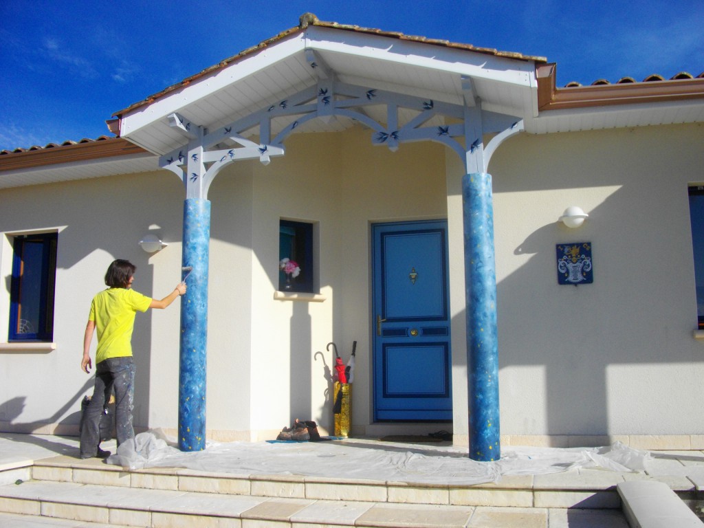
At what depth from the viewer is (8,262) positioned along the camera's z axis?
8492 mm

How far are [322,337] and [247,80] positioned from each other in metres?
3.11

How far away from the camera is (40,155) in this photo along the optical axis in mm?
7559

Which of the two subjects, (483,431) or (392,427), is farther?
(392,427)

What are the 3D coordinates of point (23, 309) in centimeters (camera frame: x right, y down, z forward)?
(-437, 60, 845)

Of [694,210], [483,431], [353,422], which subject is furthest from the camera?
[353,422]

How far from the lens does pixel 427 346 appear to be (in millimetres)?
7387

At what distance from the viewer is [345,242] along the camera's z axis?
7785 millimetres

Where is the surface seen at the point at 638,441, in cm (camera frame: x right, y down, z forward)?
(260, 161, 577)

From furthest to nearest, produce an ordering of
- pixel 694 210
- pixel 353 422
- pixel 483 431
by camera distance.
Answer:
pixel 353 422, pixel 694 210, pixel 483 431

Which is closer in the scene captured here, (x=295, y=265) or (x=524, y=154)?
(x=524, y=154)

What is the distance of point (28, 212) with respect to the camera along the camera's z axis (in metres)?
8.39

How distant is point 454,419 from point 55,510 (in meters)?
3.51

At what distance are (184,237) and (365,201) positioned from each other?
2463mm

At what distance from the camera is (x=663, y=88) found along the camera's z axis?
5570 millimetres

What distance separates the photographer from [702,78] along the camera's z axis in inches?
216

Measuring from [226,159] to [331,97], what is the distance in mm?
1174

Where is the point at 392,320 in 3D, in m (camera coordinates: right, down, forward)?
(0.48, 0.67, 7.55)

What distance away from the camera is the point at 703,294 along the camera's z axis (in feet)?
20.0

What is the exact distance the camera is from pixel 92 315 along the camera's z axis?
5.81 m

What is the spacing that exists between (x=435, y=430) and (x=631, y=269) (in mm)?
2746

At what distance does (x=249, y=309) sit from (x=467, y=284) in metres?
2.62

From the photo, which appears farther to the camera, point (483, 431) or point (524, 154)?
point (524, 154)
